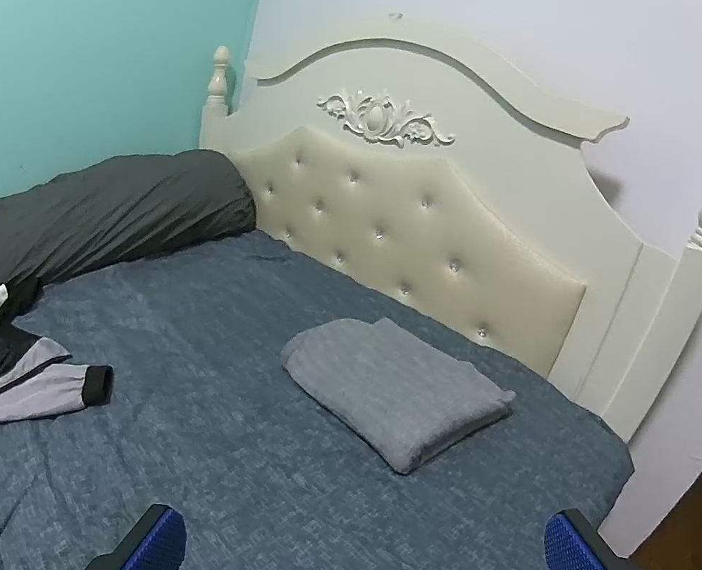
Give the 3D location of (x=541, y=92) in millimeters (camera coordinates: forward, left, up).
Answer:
(638, -303, 335)

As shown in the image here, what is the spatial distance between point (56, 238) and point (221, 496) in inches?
28.79

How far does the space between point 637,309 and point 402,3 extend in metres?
0.823

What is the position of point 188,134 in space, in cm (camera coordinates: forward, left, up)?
(130.4, 51.3, 50.3)

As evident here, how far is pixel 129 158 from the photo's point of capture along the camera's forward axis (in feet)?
3.419

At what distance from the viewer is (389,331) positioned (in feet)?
2.494

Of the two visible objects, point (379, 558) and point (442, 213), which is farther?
point (442, 213)

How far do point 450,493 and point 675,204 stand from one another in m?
0.604

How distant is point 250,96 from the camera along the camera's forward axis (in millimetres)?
1180

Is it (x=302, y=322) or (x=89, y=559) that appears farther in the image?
(x=302, y=322)

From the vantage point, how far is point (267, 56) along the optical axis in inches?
42.16

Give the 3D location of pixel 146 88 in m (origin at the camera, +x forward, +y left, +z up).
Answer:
(1.129, 0.596, 0.614)

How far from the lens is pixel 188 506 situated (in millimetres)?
440

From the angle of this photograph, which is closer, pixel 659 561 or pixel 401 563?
pixel 401 563

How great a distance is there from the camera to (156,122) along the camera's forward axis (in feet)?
3.954

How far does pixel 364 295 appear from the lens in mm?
941

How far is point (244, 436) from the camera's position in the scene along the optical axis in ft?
1.827

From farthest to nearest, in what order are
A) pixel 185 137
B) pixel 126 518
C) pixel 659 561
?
pixel 185 137 > pixel 659 561 > pixel 126 518

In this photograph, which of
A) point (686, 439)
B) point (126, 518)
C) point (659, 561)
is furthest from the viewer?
point (659, 561)

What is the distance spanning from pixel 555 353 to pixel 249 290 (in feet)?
2.049

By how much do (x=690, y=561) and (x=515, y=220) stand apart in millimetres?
1215

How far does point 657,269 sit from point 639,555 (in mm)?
934

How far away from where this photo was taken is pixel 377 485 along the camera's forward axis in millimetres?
497
